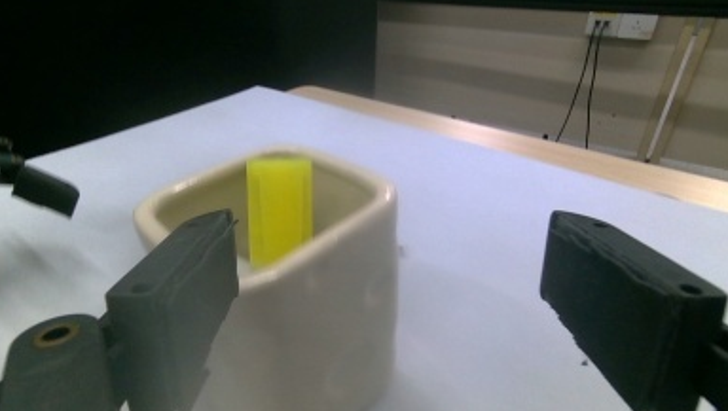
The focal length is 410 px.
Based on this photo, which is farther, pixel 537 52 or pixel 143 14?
pixel 537 52

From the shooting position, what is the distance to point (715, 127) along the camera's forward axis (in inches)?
47.07

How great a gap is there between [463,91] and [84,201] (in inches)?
55.00

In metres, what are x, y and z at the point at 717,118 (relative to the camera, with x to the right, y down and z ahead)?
(0.995, -0.246, 1.184)

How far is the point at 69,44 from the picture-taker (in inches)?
28.00

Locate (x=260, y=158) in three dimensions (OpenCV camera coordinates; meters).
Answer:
(-0.047, -0.021, 0.185)

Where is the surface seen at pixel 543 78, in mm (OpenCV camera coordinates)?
(584, -416, 1359)

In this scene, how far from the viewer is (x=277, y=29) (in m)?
1.03

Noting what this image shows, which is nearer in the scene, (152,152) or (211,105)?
(152,152)

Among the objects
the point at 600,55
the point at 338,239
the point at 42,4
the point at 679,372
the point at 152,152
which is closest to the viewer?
the point at 679,372

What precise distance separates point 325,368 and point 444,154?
1.003 ft

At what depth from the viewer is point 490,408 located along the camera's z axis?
0.19 metres

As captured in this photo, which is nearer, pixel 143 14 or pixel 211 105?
pixel 211 105

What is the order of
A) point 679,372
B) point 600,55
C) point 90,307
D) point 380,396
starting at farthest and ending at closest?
point 600,55 > point 90,307 > point 380,396 > point 679,372

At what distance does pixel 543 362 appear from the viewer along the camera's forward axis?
21.4 cm

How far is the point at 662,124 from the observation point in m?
1.25

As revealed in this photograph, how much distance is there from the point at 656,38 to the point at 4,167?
1.45 m

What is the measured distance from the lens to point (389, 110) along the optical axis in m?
0.59

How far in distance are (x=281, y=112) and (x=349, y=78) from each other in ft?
2.70

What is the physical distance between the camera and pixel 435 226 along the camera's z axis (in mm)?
316

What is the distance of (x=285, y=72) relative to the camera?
1089 millimetres

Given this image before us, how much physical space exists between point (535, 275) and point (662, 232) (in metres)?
0.11

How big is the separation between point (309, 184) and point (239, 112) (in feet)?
1.43
